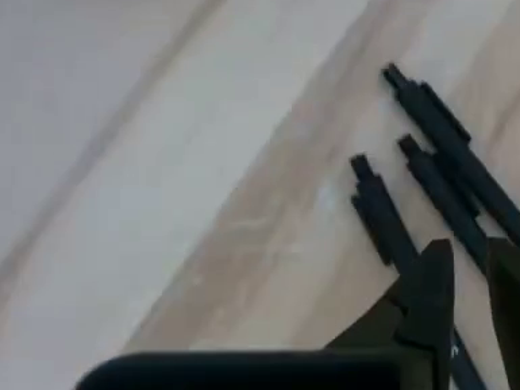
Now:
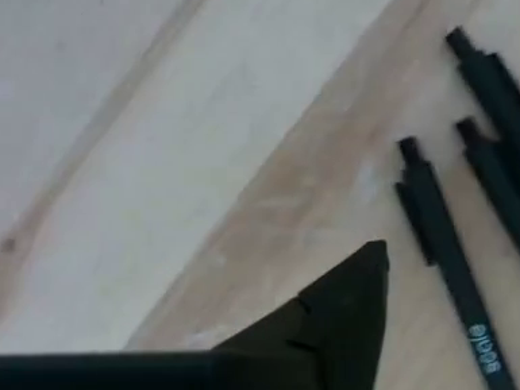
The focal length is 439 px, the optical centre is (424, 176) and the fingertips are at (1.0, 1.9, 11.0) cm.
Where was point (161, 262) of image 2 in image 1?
[140, 288]
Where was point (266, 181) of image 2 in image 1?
[237, 204]
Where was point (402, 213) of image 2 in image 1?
[359, 222]
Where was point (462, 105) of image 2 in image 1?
[401, 126]
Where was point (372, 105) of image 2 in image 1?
[326, 132]
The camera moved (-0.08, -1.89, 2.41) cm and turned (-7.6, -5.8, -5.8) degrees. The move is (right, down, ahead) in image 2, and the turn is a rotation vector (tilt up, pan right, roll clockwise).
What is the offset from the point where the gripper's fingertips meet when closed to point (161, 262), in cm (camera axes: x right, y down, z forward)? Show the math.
Match in image 1: (140, 288)
Lens distortion: small
Corrected for the turn = (140, 288) rotated by (7.6, 5.8, 5.8) degrees = (198, 199)
Parallax in y = 199 - 262 = -63 px
Pixels from centre = 199 - 176 = 23 px
Depth = (focal length × move down - pixels from centre × move ahead) / parallax = (439 × (-1.89) - 23 × 2.41) / (-63) = (-829.71 - 55.43) / (-63) = -885.14 / (-63) = 14.0 cm
Right of the camera = (x - centre x) × depth / focal length = (161 - 424) × 14.0 / 439 = -8.4 cm
Down from the camera = (y - centre y) × depth / focal length = (262 - 176) × 14.0 / 439 = 2.7 cm
Offset = (right, down, depth) - fingertips = (-8.4, 2.7, 14.0) - (1.0, 1.9, 11.0) = (-9.4, 0.8, 3.0) cm
Between the fingers? no
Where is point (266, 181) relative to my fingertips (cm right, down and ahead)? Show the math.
Match in image 1: (237, 204)
Lens distortion: small
Corrected for the turn = (237, 204) rotated by (7.6, 5.8, 5.8) degrees = (288, 130)
Parallax in y = 130 - 181 = -51 px
Pixels from centre = 130 - 176 = -46 px
Depth = (focal length × move down - pixels from centre × move ahead) / parallax = (439 × (-1.89) - (-46) × 2.41) / (-51) = (-829.71 - (-110.86)) / (-51) = -718.85 / (-51) = 14.1 cm
Right of the camera = (x - centre x) × depth / focal length = (266 - 424) × 14.1 / 439 = -5.1 cm
Down from the camera = (y - centre y) × depth / focal length = (181 - 176) × 14.1 / 439 = 0.2 cm
Offset = (right, down, depth) - fingertips = (-5.1, 0.2, 14.1) - (1.0, 1.9, 11.0) = (-6.1, -1.7, 3.1) cm
Between the fingers? no
